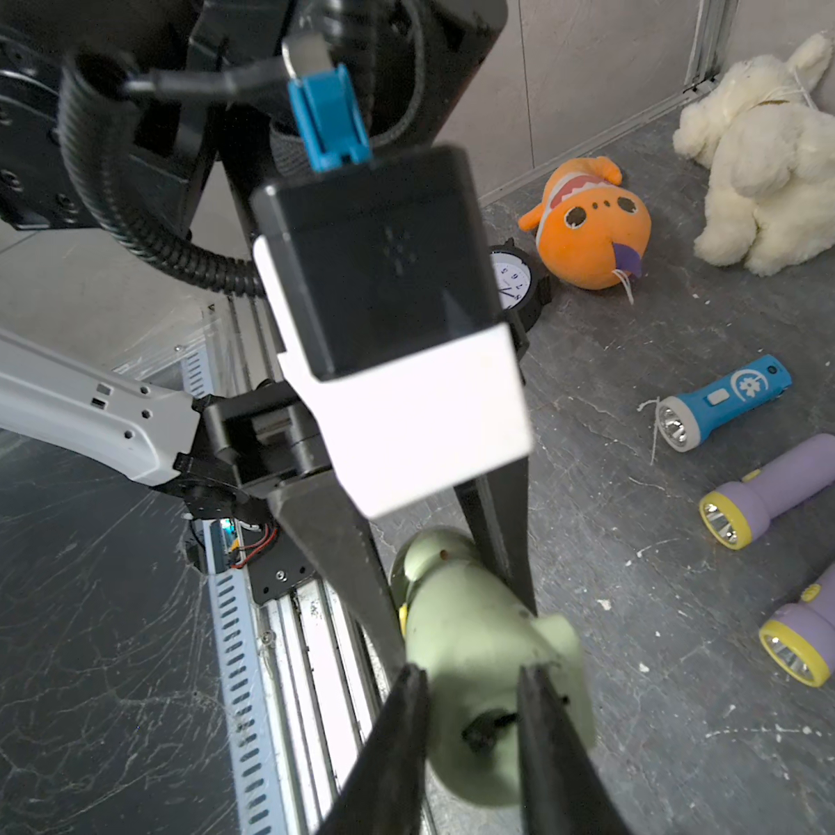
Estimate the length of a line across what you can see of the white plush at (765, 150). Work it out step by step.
Actual size ≈ 20.9 cm
Edges: (729, 70), (813, 256)
Apparent size = √((813 − 729)² + (256 − 70)²) = 204 px
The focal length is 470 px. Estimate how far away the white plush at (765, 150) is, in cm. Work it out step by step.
Distance from the camera = focal length × actual size / apparent size = 470 × 20.9 / 204 = 48.2 cm
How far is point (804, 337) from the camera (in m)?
0.462
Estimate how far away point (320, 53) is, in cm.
7.4
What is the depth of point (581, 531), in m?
0.428
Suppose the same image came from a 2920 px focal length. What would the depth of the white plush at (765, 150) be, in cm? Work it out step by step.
Distance from the camera = focal length × actual size / apparent size = 2920 × 20.9 / 204 = 299.2 cm
